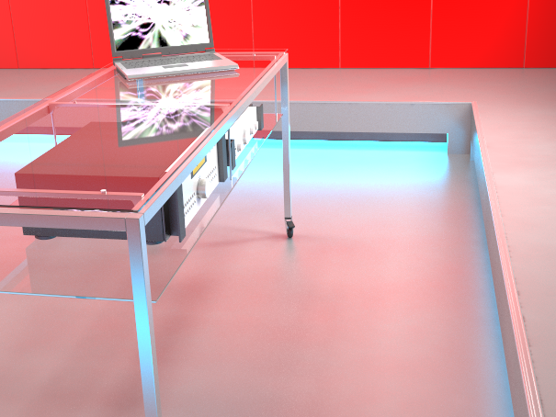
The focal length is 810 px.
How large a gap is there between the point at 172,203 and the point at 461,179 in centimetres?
209

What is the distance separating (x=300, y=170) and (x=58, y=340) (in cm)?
167

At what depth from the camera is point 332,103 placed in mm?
3912

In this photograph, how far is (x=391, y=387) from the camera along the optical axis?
208cm

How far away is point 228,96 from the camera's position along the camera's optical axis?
7.00 feet

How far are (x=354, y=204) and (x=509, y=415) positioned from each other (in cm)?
146

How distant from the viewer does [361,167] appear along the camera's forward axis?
12.3 ft

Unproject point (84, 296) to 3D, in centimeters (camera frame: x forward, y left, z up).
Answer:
(154, 37, -17)

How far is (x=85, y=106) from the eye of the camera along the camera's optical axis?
82.3 inches

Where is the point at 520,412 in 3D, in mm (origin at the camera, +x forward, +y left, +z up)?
(1686, -491, -414)

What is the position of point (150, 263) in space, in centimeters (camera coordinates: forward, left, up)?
(167, 26, -11)

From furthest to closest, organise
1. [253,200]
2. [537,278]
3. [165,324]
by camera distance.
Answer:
1. [253,200]
2. [165,324]
3. [537,278]

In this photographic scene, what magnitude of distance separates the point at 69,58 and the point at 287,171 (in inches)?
98.6

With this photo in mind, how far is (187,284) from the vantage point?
2.66 meters

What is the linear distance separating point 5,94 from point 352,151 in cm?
189

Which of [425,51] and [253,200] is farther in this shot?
[425,51]

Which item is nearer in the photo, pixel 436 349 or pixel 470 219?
pixel 436 349

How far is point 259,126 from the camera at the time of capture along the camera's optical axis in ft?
8.32

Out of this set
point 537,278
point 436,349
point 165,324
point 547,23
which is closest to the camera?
point 537,278

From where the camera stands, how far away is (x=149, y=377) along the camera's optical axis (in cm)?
148

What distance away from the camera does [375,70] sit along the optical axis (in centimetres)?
457

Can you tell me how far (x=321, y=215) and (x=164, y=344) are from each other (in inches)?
42.8

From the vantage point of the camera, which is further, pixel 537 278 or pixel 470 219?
pixel 470 219
